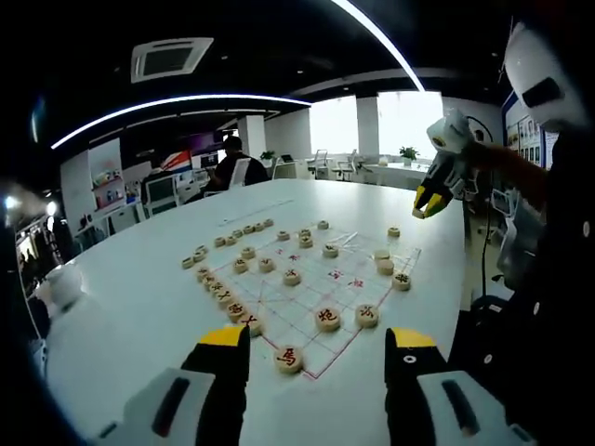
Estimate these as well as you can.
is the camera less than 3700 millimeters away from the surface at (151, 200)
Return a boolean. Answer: true
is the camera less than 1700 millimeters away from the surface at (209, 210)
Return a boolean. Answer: true
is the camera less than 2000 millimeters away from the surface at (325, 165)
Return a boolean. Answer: false
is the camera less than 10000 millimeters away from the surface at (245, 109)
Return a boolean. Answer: true
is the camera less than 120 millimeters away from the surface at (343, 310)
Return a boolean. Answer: false
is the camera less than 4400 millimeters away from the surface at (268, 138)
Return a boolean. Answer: false
